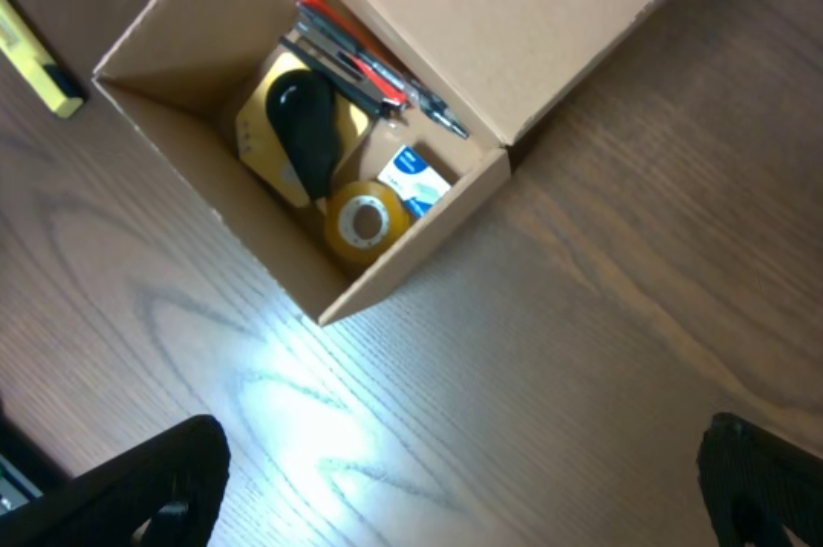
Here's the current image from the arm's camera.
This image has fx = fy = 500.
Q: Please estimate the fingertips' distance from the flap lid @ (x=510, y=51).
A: 0.199 m
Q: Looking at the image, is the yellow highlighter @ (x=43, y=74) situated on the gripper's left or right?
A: left
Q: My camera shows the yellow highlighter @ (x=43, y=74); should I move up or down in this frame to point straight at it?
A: up
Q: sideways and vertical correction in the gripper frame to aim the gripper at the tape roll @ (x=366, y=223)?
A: left by 0.063 m; down by 0.039 m
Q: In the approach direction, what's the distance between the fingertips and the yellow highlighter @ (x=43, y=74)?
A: 0.321 m
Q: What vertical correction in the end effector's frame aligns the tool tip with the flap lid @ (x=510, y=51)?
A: up by 0.070 m
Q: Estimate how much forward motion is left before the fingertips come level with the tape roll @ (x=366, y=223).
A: 0.249 m
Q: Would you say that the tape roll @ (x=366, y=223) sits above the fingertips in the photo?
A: yes
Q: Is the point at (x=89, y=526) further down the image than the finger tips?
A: yes
